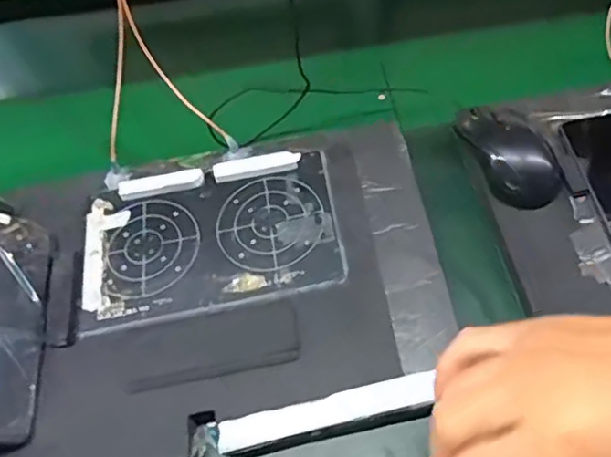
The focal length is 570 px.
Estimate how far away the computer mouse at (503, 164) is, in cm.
50.9
